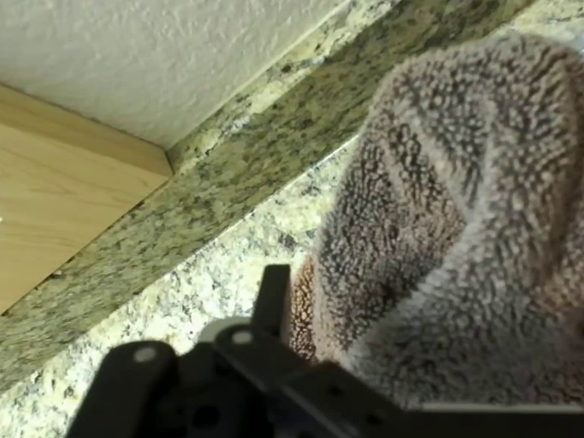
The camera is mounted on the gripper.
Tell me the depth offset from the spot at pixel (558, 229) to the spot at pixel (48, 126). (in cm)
It's 11.5 centimeters farther away.
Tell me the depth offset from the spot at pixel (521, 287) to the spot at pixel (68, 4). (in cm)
It's 8.3 centimeters farther away.
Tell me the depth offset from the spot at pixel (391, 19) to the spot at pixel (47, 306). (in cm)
It's 9.7 centimeters farther away.
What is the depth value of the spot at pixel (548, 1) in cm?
28.3 centimeters.
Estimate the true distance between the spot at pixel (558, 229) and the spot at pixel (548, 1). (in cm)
Estimated: 21.9 centimeters.
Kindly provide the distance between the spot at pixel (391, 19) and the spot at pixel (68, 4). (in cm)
Just about 13.8 centimeters.
